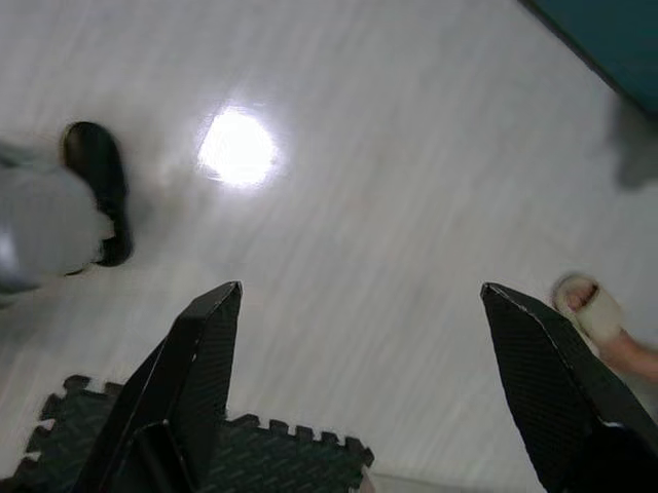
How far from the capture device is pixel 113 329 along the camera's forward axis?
62.8 cm

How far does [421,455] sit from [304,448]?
25.6cm

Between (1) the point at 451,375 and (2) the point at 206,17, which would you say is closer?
(2) the point at 206,17

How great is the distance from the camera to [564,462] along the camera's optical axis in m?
0.073

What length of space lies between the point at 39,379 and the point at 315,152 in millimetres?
531

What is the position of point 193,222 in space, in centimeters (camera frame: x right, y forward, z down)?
(-20.3, 62.6, -2.8)

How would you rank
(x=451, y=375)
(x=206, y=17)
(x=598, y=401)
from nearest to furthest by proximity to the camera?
(x=598, y=401) → (x=206, y=17) → (x=451, y=375)

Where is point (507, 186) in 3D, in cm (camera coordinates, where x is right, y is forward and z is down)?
(33.6, 78.5, -10.3)

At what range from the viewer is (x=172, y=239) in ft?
2.047

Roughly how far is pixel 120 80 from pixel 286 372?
0.508 metres

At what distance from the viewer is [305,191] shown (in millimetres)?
670

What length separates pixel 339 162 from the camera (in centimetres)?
67.3

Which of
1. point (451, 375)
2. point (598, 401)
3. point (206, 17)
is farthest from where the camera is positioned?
point (451, 375)

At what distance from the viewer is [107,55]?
0.556m

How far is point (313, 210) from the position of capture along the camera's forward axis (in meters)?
0.677

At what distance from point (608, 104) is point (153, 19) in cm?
85.7

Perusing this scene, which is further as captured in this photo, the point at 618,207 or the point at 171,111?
the point at 618,207

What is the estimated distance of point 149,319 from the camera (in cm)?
64.9

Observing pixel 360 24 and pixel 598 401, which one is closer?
pixel 598 401

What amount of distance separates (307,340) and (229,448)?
218 mm

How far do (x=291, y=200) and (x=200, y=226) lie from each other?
0.144m

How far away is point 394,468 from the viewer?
0.809 meters

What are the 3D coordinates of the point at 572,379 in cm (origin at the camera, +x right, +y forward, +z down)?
(4.2, 7.1, 2.4)
